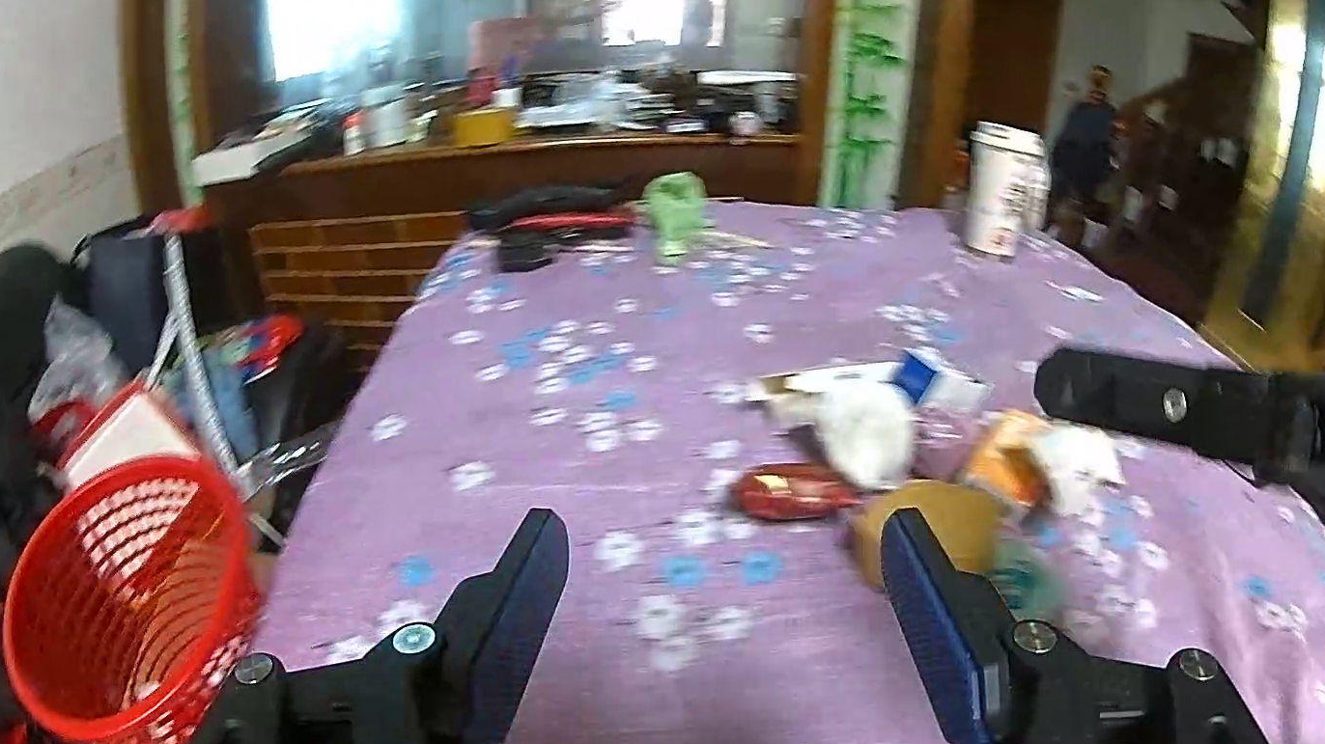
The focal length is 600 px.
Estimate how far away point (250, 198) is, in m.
0.852
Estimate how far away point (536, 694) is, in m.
0.220
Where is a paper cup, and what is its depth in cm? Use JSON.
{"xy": [1005, 186], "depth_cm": 69.5}
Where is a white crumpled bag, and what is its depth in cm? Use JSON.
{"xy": [859, 435], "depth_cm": 32.2}
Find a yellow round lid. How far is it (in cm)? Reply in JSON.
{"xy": [965, 515], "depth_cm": 27.2}
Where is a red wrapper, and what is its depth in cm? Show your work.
Pixel: (792, 491)
Opposite edges: (728, 496), (854, 488)
Apparent size = sqrt((854 - 728)**2 + (496 - 488)**2) = 126 px
Actual size ~ 6.8 cm
Distance from the camera = focal length * actual size / apparent size = 600 * 6.8 / 126 = 32.4 cm
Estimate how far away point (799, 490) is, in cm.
30.5
